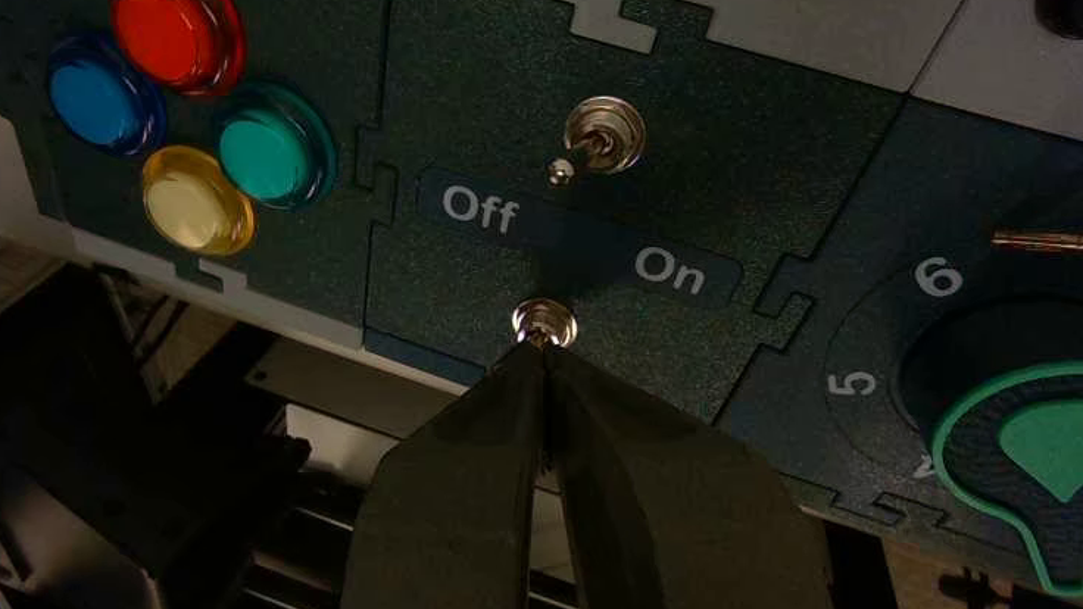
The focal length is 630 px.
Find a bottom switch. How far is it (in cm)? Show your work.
Location: (543, 324)
Edge pixels: (511, 317), (576, 325)
Size in pixels = sqrt((576 - 511)^2 + (325 - 317)^2) = 65 px
Actual size: about 1.7 cm
Distance = focal length * actual size / size in pixels = 630 * 1.7 / 65 = 16.5 cm
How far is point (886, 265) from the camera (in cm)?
13.1
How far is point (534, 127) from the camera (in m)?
0.136
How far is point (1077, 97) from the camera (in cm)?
10.6
